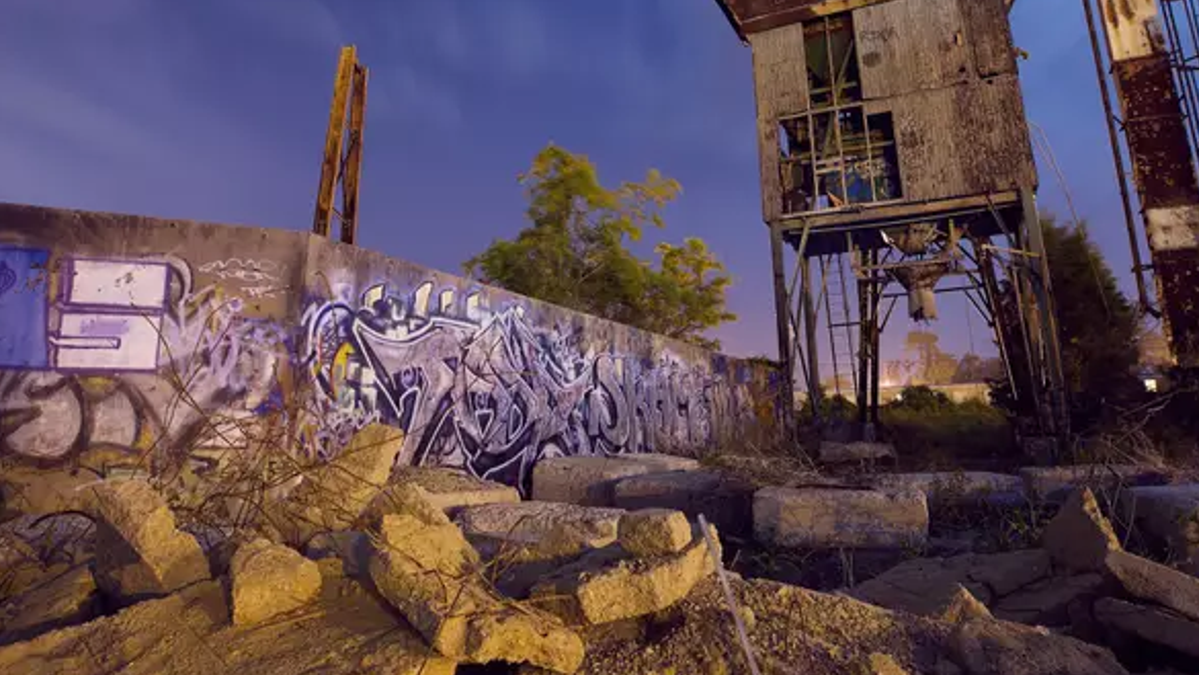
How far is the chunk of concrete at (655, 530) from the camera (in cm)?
281.8
